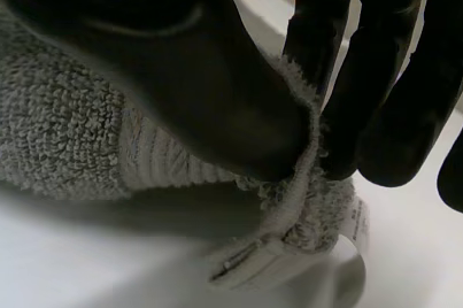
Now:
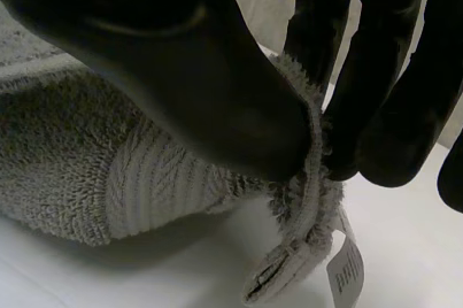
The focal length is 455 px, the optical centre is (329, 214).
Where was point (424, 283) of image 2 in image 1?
out of view
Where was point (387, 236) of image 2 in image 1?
out of view
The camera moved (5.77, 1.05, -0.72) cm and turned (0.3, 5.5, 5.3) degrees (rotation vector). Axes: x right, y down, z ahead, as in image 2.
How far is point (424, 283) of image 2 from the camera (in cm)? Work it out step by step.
Same point in image 1: out of view, so can't triangulate
Depth: about 28.3 cm
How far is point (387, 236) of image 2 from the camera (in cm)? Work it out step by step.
Same point in image 1: out of view, so can't triangulate
Depth: about 31.2 cm
